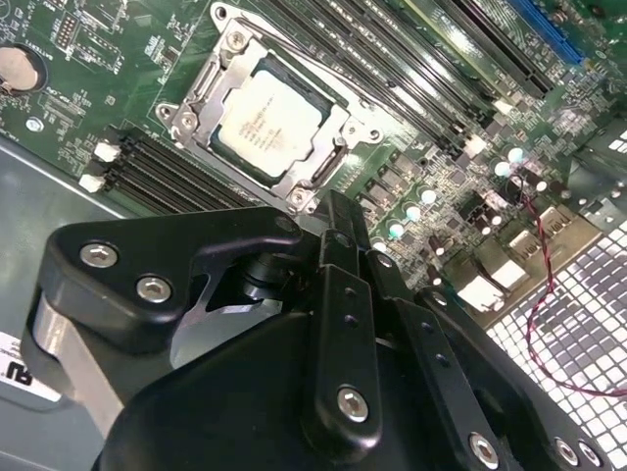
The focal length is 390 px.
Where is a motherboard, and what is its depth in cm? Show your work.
Location: (432, 110)
Opposite edges: (36, 154), (576, 154)
Apparent size = 576 - 36 = 540 px
True size ≈ 30.0 cm
Distance = focal length · true size / apparent size = 390 · 30.0 / 540 = 21.7 cm
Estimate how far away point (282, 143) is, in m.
0.202
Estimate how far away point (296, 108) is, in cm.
19.3
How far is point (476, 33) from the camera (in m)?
0.183
